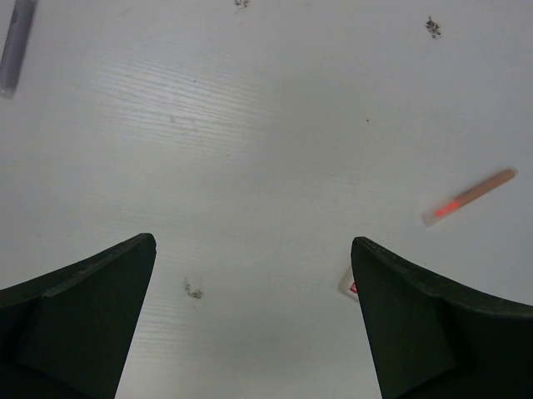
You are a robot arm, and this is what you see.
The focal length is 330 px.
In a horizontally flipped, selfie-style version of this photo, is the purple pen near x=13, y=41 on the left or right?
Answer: right
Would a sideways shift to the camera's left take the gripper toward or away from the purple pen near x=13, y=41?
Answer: toward
